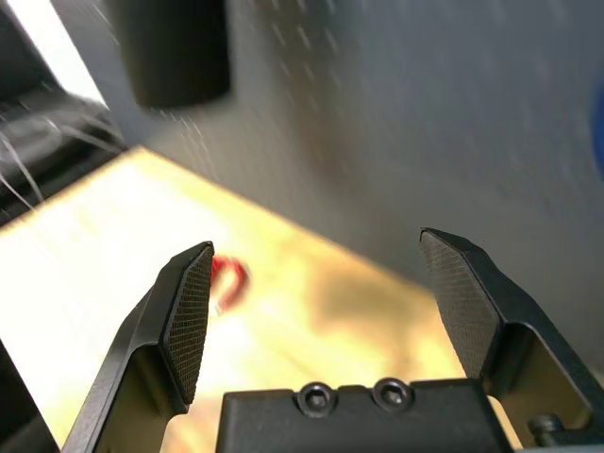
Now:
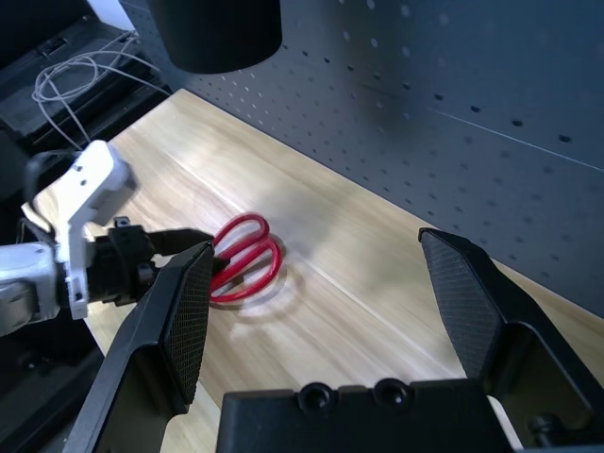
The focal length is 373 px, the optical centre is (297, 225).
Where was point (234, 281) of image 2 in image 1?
hidden
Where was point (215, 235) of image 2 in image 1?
hidden
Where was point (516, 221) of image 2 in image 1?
hidden
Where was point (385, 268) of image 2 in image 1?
[336, 308]
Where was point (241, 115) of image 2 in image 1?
[198, 171]
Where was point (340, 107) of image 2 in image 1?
[288, 159]
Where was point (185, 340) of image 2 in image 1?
on the gripper
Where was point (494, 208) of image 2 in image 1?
hidden
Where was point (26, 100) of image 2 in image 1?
out of view
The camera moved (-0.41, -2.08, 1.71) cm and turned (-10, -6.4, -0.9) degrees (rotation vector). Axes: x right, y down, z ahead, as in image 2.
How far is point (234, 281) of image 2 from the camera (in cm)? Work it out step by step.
In image 1: hidden, so can't triangulate
Depth by eye ≈ 35.9 cm
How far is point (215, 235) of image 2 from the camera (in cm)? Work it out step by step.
In image 1: hidden, so can't triangulate
Depth by eye ≈ 38.8 cm
